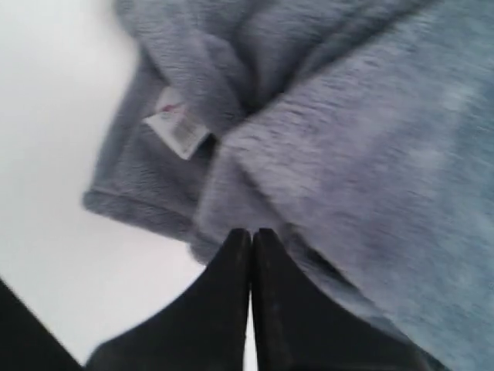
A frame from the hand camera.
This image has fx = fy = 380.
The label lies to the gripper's left.
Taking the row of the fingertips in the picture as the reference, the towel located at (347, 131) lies above it.
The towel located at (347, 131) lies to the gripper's right.
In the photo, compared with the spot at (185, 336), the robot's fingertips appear higher.
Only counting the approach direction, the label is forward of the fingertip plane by 121 millimetres.
